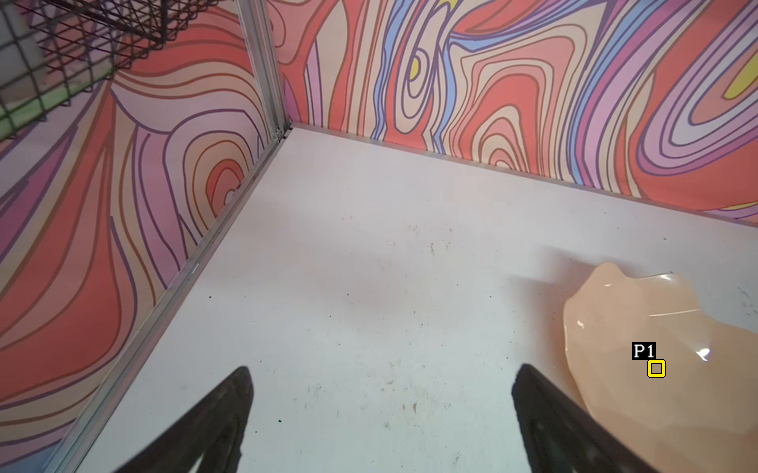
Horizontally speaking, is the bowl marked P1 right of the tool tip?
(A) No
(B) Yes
B
